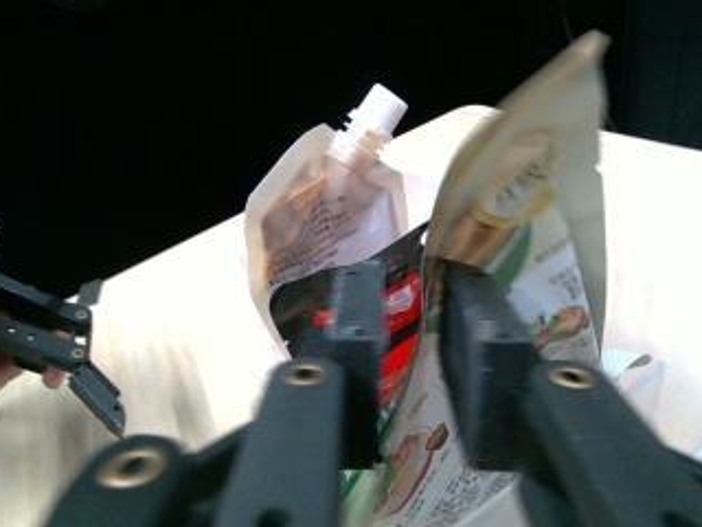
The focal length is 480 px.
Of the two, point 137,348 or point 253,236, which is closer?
point 253,236

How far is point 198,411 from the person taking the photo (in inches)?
12.49

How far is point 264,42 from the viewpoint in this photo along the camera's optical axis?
102.2 centimetres

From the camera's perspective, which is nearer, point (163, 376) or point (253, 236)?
point (253, 236)

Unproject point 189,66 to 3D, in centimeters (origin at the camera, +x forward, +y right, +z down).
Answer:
(97.4, -32.7, -39.9)

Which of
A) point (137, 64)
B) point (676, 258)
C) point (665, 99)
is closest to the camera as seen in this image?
point (676, 258)

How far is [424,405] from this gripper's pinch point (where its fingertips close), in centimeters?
2.8

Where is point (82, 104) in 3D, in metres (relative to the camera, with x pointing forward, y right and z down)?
(0.913, -0.509, -0.302)

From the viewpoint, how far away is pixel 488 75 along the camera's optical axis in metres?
1.310

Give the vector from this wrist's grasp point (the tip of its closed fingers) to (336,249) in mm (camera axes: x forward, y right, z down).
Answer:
(115, -18, -13)

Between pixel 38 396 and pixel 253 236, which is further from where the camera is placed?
pixel 38 396

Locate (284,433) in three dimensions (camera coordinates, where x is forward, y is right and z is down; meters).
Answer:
(0.061, -0.008, 0.022)

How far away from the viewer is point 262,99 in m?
1.064

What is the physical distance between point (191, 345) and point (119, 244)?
2.499 ft

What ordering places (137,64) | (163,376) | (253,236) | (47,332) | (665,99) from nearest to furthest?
(253,236)
(47,332)
(163,376)
(137,64)
(665,99)

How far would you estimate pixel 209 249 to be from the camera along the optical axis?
1.638ft

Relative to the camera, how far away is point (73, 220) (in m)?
0.977

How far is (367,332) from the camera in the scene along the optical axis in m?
0.080

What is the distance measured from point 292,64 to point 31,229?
63.5 cm

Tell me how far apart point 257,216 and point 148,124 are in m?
0.911

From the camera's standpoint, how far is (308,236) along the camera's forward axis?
8.27 inches

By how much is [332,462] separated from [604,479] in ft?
0.100

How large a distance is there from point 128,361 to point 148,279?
0.385 ft

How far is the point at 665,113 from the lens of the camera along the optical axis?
1.186 meters

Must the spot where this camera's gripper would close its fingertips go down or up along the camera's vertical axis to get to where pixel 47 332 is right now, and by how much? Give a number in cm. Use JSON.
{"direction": "down", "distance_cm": 3.0}

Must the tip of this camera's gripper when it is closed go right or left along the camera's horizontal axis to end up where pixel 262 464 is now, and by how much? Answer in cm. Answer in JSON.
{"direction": "left", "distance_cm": 2.2}
